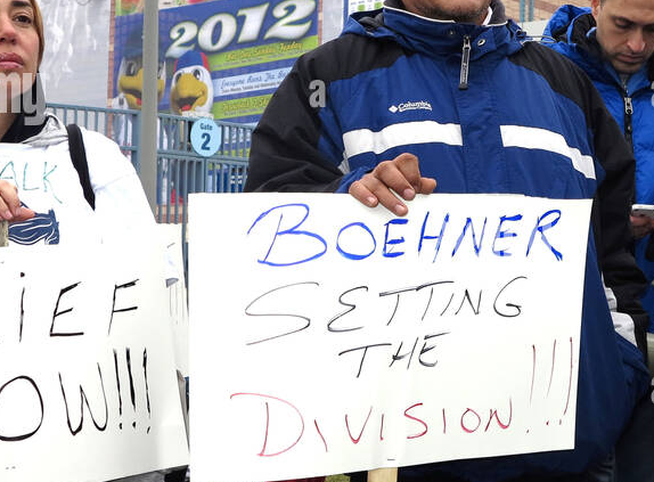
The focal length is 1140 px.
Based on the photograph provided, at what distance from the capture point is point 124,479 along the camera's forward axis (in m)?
2.30

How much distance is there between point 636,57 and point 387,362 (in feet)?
5.79

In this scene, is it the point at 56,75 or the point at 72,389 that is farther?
the point at 56,75

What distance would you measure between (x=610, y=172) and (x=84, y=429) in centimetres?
132

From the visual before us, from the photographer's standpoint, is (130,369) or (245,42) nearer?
(130,369)

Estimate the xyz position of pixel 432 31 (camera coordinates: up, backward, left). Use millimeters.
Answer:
(450, -2469, -228)

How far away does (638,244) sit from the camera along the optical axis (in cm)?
347

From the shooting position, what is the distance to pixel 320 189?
235cm

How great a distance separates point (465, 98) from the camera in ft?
8.04

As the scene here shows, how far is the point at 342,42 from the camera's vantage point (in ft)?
8.35

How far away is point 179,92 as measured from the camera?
24.2 m

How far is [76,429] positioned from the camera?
2.18 meters

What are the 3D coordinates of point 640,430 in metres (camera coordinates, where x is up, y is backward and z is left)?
(-0.59, -3.44, -0.97)

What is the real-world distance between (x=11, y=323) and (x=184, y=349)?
0.55m

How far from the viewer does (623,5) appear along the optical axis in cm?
345

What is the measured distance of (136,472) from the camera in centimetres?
225

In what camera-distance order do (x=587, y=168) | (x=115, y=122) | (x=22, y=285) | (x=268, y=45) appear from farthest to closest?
(x=268, y=45) → (x=115, y=122) → (x=587, y=168) → (x=22, y=285)

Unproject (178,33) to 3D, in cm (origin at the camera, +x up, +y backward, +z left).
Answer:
(422, -2428, 298)

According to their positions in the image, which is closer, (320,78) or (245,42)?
(320,78)

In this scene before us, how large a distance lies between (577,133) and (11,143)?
1.20 metres

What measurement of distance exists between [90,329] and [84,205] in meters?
0.29

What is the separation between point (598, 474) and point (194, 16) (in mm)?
20461

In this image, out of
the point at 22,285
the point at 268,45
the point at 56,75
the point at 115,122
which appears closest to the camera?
the point at 22,285
